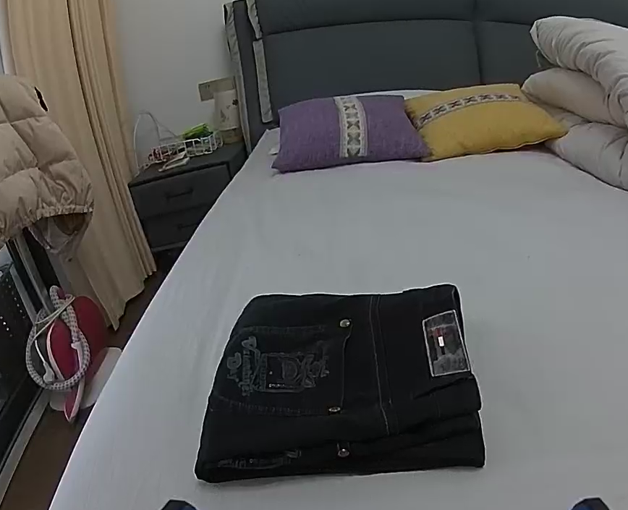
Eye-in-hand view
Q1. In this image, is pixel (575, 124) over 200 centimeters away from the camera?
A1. No

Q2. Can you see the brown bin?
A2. No

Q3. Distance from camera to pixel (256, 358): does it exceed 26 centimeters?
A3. Yes

